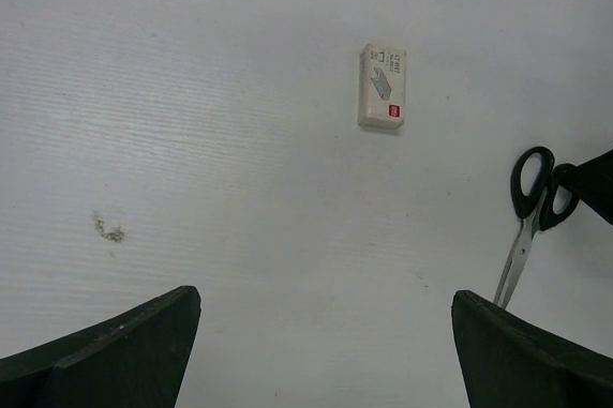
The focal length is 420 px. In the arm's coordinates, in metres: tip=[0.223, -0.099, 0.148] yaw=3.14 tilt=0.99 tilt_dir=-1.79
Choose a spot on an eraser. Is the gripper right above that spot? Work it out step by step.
Eraser: at (383, 87)
Going straight down, the gripper lands at: (267, 288)
Gap right in the image: about 0.075 m
Gap up in the image: about 0.139 m
Image right, in the arm's axes = (cos(yaw), sin(yaw)) = (cos(3.14), sin(3.14)) = (-1.000, 0.002)
Image up, in the arm's axes = (-sin(yaw), cos(yaw)) = (-0.002, -1.000)
Move = gap right * image right + gap up * image up = 0.075 * (-1.000, 0.002) + 0.139 * (-0.002, -1.000) = (-0.075, -0.139) m
Target = tip + move = (0.223, -0.099) + (-0.075, -0.139) = (0.148, -0.238) m
Length of the move = sqrt((-0.075)^2 + (-0.139)^2) = 0.158 m
Lined up (within 0.02 m)? 0.158 >= 0.02, so no
